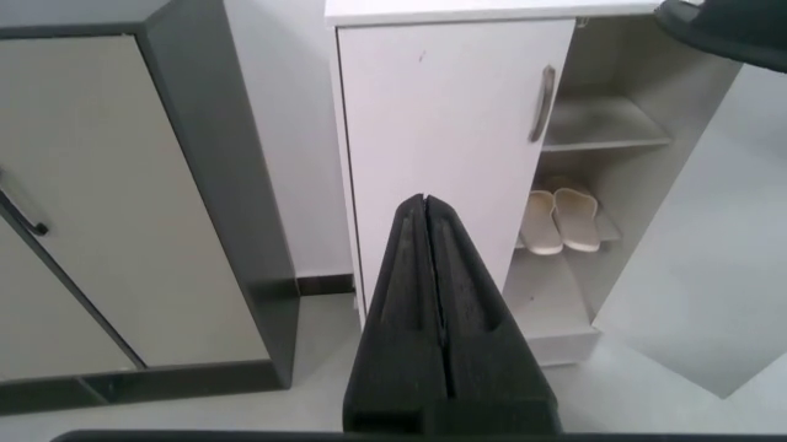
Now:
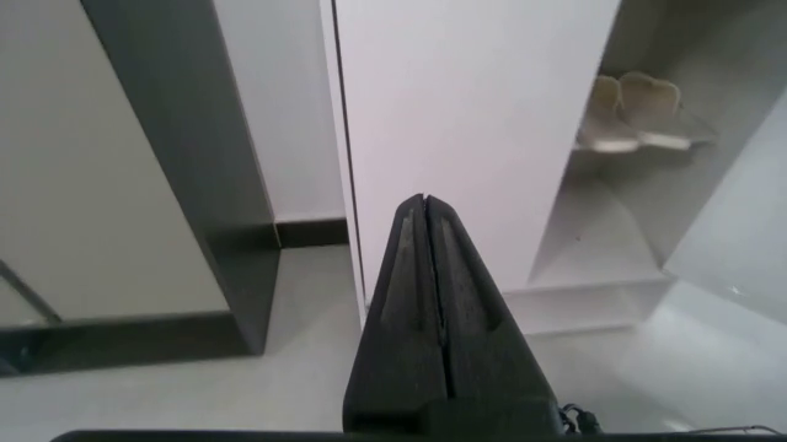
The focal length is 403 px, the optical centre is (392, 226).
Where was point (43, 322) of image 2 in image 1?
[135, 368]
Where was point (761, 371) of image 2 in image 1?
[670, 399]
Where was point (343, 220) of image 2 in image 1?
[350, 274]
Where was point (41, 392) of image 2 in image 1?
[124, 416]
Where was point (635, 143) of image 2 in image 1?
[560, 247]
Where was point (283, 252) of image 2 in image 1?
[302, 299]
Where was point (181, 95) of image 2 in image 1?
[243, 220]
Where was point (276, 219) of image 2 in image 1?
[296, 274]
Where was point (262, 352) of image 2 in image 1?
[290, 385]
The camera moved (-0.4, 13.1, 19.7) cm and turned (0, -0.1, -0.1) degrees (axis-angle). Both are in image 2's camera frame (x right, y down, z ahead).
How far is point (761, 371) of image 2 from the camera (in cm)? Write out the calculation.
Match in image 1: (670, 399)
Lens distortion: small
Corrected for the turn = (670, 399) rotated by (0, 0.1, 0.1) degrees = (671, 400)
Shift in x = 671 - 761 = -90 px
Pixels from centre = 671 - 392 = 279 px
Depth = (focal length * move right - pixels from centre * move ahead) / shift = (403 * (-0.4) - 279 * 19.7) / (-90) = (-161.2 - 5496.3) / (-90) = -5657.5 / (-90) = 62.9 cm
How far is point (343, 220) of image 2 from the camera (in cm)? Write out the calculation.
Match in image 1: (350, 274)
Lens distortion: small
Corrected for the turn = (350, 274) rotated by (0, 0.1, 0.1) degrees = (351, 274)
Shift in y = 274 - 220 = 54 px
Pixels from centre = 274 - 226 = 48 px
Depth = (focal length * move down - pixels from centre * move ahead) / shift = (403 * 13.1 - 48 * 19.7) / 54 = (5279.3 - 945.6) / 54 = 4333.7 / 54 = 80.3 cm
